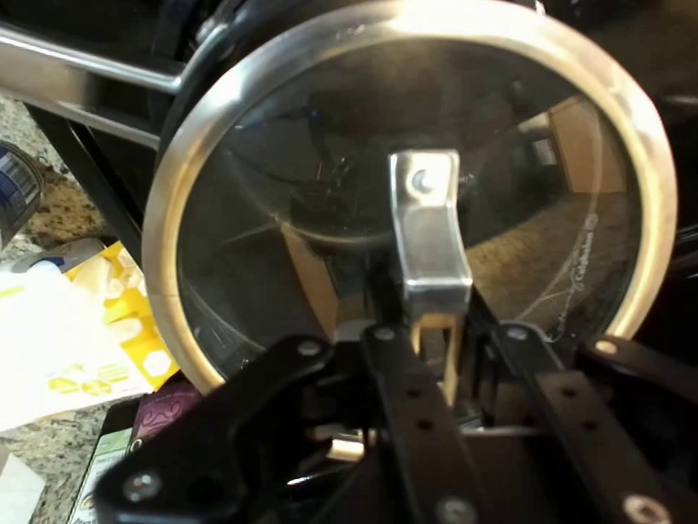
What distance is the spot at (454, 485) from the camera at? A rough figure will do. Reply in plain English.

About 3 inches.

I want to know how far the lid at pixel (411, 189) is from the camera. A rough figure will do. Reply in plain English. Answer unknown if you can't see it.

It's 6 inches away.

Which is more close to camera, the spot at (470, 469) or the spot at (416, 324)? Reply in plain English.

The spot at (470, 469), it seems.

